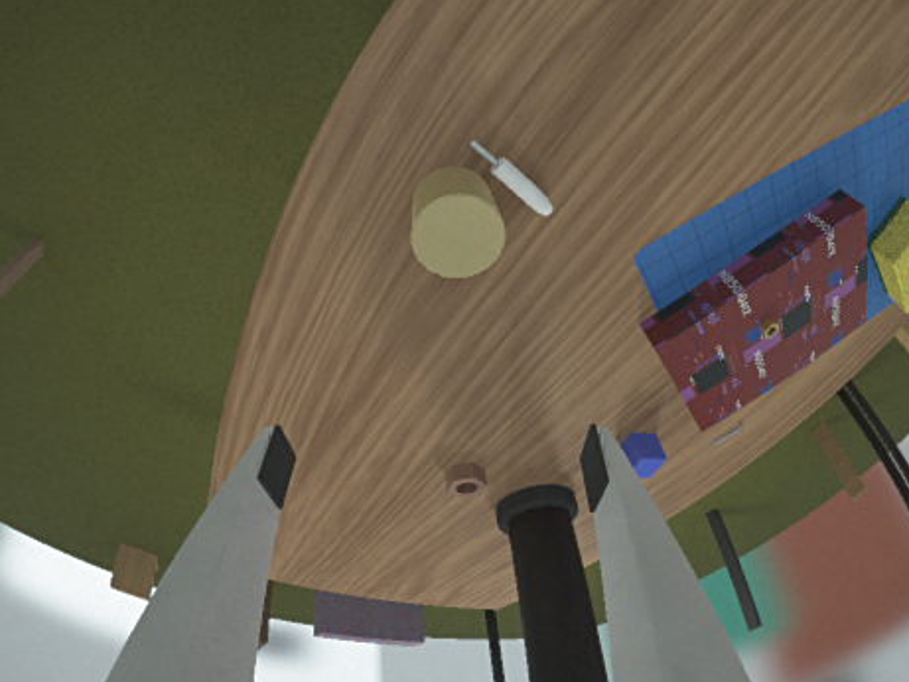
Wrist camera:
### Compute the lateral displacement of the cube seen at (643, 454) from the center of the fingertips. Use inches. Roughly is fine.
Right by 6 inches

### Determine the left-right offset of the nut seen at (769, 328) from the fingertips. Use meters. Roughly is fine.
Right by 0.22 meters

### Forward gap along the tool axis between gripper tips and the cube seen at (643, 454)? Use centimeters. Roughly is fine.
14 centimeters

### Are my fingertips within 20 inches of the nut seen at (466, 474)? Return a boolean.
True

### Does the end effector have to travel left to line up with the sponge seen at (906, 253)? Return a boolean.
False

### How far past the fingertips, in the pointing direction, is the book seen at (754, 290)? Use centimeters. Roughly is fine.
14 centimeters

